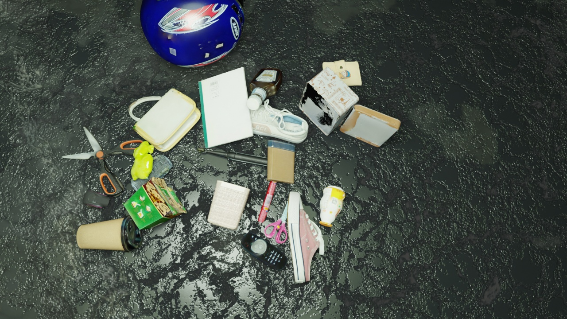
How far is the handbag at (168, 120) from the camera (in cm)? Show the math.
Opposite edges: (187, 95), (144, 139)
Physical size across the view ≈ 17.2 cm
Size in the image = √((187 − 144)² + (139 − 95)²) = 62 px
Focal length ≈ 410 px
Depth = focal length × physical size / size in the image = 410 × 17.2 / 62 = 113.7 cm
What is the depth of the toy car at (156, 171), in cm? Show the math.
Opposite edges: (167, 157), (135, 190)
Physical size across the view ≈ 12.5 cm
Size in the image = √((167 − 135)² + (190 − 157)²) = 46 px
Depth = focal length × physical size / size in the image = 410 × 12.5 / 46 = 111.4 cm
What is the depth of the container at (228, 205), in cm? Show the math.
Opposite edges: (234, 184), (222, 227)
Physical size across the view ≈ 11.8 cm
Size in the image = √((234 − 222)² + (227 − 184)²) = 45 px
Depth = focal length × physical size / size in the image = 410 × 11.8 / 45 = 107.5 cm
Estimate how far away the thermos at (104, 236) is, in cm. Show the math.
Opposite edges: (77, 243), (140, 231)
Physical size across the view ≈ 16.3 cm
Size in the image = √((140 − 77)² + (243 − 231)²) = 64 px
Depth = focal length × physical size / size in the image = 410 × 16.3 / 64 = 104.4 cm
